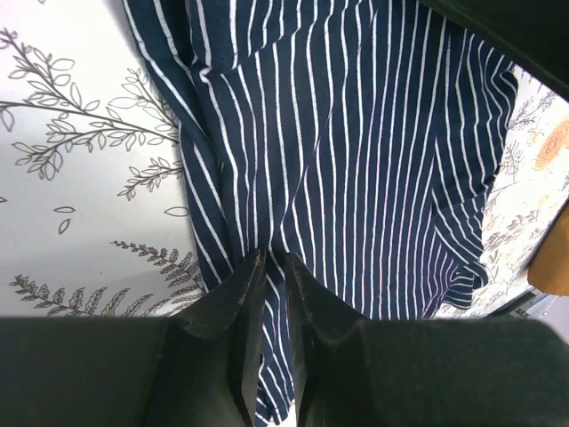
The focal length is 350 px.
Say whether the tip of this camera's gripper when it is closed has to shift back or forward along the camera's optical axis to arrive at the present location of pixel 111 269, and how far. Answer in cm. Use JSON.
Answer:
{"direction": "back", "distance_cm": 3.2}

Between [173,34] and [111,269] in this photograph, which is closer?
[173,34]

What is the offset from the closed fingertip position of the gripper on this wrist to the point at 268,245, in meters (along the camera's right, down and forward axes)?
(-0.002, -0.006, -0.004)

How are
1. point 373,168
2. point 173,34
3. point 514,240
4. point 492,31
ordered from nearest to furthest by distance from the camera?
1. point 173,34
2. point 492,31
3. point 373,168
4. point 514,240

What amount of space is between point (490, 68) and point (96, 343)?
200mm

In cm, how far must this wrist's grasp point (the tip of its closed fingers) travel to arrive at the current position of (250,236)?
1.8

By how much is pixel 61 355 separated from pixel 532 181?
0.352m

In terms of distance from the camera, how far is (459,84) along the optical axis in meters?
0.163

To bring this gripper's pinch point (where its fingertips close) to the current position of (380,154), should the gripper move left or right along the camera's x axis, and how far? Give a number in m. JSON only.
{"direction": "right", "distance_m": 0.048}

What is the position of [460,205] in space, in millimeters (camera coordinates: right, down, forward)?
(109, -7, 206)

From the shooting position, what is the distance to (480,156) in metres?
0.190

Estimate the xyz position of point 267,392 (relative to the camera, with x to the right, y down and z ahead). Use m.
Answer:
(-0.006, 0.097, 0.192)

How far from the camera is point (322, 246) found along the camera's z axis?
0.543 ft

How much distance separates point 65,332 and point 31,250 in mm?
84

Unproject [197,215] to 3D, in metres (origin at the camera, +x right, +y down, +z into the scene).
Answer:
(-0.028, 0.000, 0.123)

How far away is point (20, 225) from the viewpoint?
0.095 metres

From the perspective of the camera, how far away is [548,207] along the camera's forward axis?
35.1 centimetres

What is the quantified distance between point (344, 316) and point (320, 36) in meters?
0.090

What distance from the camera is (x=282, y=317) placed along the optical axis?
17.1 cm

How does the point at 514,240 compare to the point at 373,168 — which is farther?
the point at 514,240

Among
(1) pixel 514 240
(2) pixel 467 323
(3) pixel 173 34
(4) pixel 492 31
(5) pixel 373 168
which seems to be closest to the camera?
(2) pixel 467 323

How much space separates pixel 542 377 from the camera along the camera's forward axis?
0.100 feet

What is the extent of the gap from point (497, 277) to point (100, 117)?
414 millimetres

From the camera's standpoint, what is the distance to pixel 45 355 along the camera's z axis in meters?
0.032

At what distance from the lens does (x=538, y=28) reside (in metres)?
0.107

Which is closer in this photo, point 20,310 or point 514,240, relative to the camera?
point 20,310
